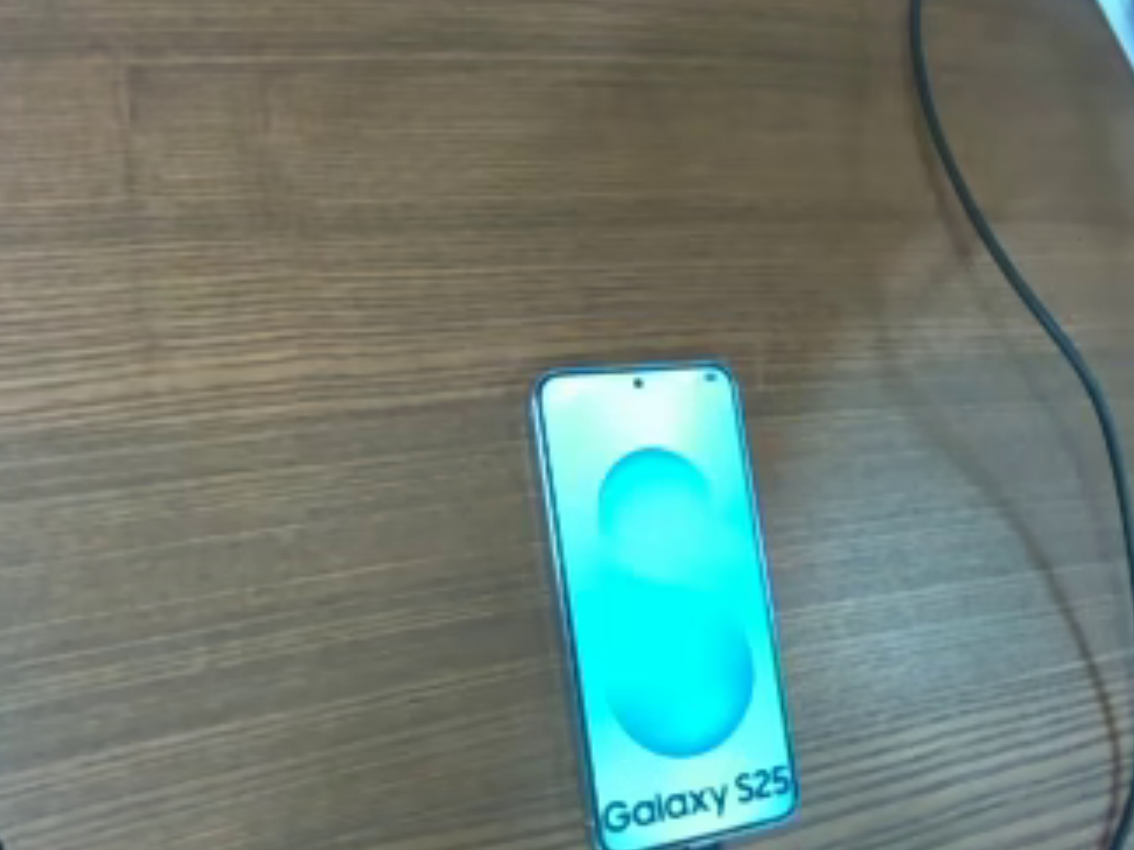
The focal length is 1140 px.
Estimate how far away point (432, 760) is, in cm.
31.8
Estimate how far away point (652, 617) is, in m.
0.343
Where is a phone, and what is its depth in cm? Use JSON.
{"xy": [642, 445], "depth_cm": 35.0}
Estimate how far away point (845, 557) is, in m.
0.384
